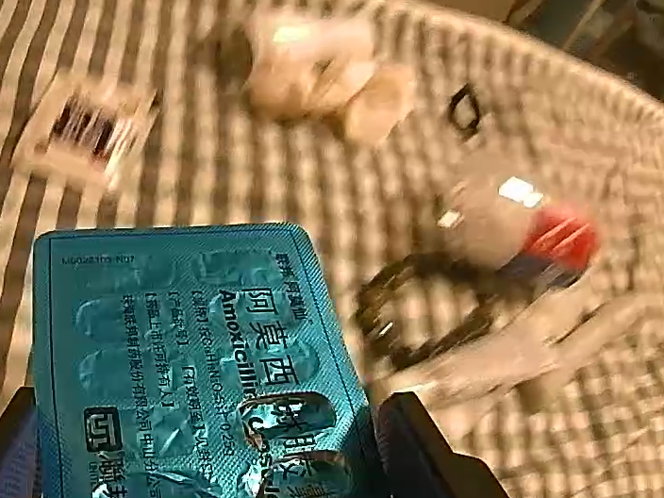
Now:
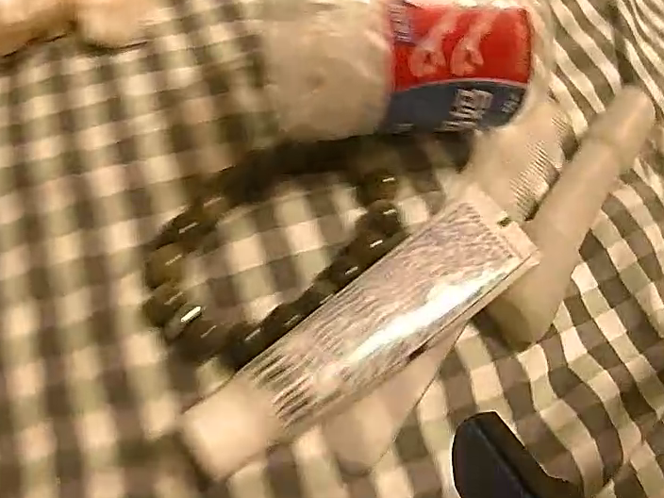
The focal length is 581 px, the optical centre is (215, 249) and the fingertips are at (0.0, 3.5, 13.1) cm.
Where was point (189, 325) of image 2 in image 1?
[383, 336]
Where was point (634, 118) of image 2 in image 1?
[627, 311]
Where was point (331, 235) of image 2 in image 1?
[458, 314]
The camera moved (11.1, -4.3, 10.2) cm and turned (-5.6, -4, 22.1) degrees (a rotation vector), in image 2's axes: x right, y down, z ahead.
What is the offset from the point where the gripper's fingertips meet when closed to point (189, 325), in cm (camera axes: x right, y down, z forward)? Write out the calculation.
Match in image 1: (383, 336)
Lens distortion: small
Without the rotation = (383, 336) rotated by (5.6, 4, -22.1) degrees = (436, 203)
Disparity in x = 436 - 189 = 247 px
Pixels from centre = 436 - 215 = 221 px
Depth = (focal length * move right - pixels from centre * move ahead) / disparity = (581 * 11.1 - 221 * 10.2) / 247 = (6449.1 - 2254.2) / 247 = 4194.9 / 247 = 17.0 cm
Right of the camera = (x - centre x) * depth / focal length = (189 - 215) * 17.0 / 581 = -0.8 cm
Down from the camera = (y - centre y) * depth / focal length = (325 - 249) * 17.0 / 581 = 2.2 cm
From the fingertips = (right, down, depth) - fingertips = (-0.8, 2.2, 17.0) - (0.0, 3.5, 13.1) = (-0.8, -1.3, 3.9) cm
If I closed now, would that point be between the fingertips? no
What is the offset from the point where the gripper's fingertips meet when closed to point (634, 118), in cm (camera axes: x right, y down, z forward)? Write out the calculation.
Match in image 1: (627, 311)
Lens distortion: too large to triangulate
Depth by eye ≈ 18.6 cm
Right of the camera ≈ 17.0 cm
Down from the camera ≈ -5.3 cm
From the fingertips = (right, down, depth) - fingertips = (17.0, -5.3, 18.6) - (0.0, 3.5, 13.1) = (17.0, -8.8, 5.5) cm
If I closed now, would that point be between the fingertips? no
